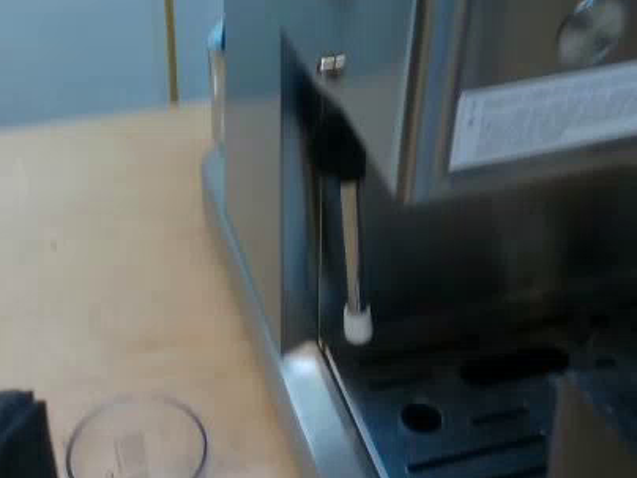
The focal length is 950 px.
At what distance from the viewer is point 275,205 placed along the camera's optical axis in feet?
1.39

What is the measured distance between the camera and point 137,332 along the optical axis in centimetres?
53.8

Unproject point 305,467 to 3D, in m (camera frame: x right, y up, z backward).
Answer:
(-0.006, -0.104, -0.435)

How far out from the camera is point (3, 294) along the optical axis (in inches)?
21.92

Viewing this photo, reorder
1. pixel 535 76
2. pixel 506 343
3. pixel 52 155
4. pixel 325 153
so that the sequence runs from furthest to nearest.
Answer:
pixel 52 155
pixel 506 343
pixel 325 153
pixel 535 76

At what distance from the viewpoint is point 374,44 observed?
0.28 m

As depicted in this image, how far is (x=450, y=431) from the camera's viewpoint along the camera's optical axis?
16.79 inches

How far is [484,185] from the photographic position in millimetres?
278

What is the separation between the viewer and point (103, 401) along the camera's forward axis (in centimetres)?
50.2

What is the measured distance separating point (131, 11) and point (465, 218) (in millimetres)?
713

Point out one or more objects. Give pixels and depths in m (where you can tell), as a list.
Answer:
- measuring glass [134, 475]
- coffee machine [391, 73]: 0.268 m

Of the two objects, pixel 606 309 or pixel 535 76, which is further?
pixel 606 309

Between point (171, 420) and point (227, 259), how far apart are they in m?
0.10

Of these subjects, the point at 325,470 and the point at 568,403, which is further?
the point at 325,470

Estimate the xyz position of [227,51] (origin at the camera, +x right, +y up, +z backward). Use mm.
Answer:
(-44, 92, -467)

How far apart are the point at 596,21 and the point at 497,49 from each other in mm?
28

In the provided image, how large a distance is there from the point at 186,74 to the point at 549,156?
2.926 feet

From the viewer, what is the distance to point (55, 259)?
1.905 ft
